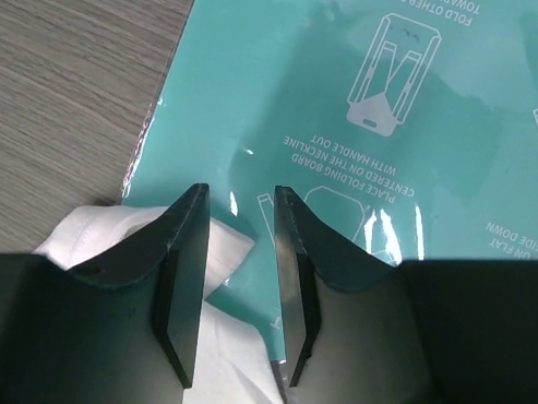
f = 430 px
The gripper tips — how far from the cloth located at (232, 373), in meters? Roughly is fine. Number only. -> 0.09
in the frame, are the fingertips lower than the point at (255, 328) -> no
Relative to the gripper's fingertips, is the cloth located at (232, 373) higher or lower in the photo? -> lower
